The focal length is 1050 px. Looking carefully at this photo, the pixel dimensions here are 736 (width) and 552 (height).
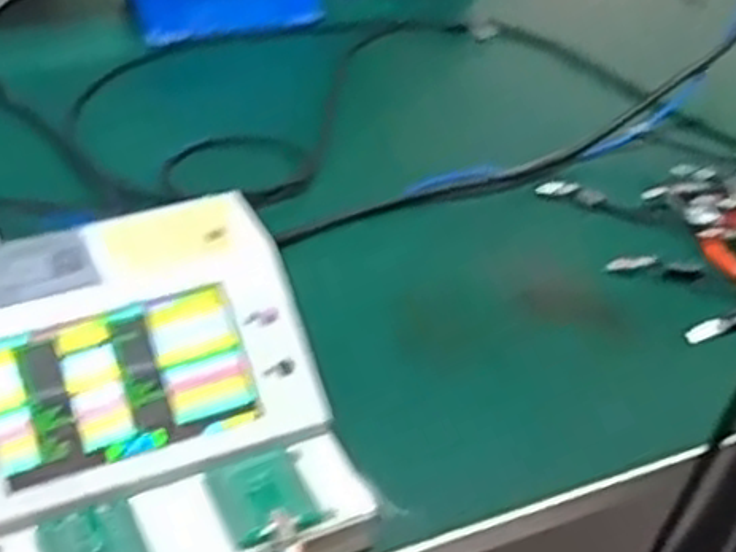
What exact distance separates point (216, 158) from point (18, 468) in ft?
0.962

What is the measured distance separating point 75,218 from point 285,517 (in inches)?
9.68

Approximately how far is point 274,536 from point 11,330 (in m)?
0.139

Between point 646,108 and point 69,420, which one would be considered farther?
point 646,108

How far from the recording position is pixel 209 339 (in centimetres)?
46.0

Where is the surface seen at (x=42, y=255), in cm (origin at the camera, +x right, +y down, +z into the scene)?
(-14.6, -0.9, 45.8)

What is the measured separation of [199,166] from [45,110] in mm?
129

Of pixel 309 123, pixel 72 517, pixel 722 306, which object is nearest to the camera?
pixel 72 517

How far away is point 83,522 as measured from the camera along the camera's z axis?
1.358 feet

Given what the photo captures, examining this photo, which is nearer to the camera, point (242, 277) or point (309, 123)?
point (242, 277)

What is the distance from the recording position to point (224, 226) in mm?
486

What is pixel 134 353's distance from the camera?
448 millimetres

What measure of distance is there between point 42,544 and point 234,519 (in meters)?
0.078

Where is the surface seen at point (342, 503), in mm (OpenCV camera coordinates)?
(-11, 95, 441)

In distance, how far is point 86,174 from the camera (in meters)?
0.638

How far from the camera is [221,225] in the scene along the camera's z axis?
48.6 cm

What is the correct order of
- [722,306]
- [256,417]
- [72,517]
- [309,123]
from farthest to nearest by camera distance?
1. [309,123]
2. [722,306]
3. [256,417]
4. [72,517]

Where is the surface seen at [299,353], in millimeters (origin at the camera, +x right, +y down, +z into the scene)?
(-31, 35, 469)

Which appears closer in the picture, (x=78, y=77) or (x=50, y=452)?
(x=50, y=452)

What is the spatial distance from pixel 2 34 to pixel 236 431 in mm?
459

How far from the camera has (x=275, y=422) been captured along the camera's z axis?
45.9 cm

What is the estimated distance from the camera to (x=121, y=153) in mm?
660

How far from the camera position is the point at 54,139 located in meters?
0.666
